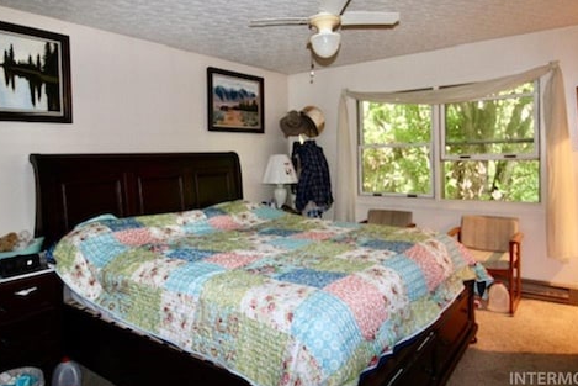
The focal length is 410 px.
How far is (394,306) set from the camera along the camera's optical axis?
2.06 m

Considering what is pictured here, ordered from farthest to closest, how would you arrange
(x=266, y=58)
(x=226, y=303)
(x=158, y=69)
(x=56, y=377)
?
(x=266, y=58) > (x=158, y=69) > (x=56, y=377) > (x=226, y=303)

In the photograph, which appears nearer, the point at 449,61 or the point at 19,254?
the point at 19,254

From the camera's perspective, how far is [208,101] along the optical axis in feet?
13.9

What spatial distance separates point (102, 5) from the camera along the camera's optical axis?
2.72m

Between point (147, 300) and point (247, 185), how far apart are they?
2703 millimetres

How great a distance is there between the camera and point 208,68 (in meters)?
4.20

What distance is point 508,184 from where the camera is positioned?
4248 millimetres

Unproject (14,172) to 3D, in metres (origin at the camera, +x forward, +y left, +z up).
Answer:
(2.77, 1.93, 0.15)

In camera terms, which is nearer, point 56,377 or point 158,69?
point 56,377

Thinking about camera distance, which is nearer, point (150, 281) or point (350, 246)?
point (150, 281)

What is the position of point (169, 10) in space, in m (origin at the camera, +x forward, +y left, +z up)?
(2.87, 0.86, 1.31)

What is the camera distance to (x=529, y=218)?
4.13 meters

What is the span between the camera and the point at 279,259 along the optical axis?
7.88ft

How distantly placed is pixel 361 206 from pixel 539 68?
2.21 meters

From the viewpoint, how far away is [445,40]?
399 centimetres

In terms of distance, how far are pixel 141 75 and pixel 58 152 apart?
102cm

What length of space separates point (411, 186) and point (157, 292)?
11.1 ft

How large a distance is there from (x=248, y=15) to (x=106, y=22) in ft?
3.63

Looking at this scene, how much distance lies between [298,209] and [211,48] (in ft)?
6.88

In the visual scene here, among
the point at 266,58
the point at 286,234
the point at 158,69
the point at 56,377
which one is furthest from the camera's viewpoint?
the point at 266,58

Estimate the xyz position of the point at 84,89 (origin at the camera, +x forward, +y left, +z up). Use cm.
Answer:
(316, 163, 83)

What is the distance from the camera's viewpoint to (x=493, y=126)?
4.27m
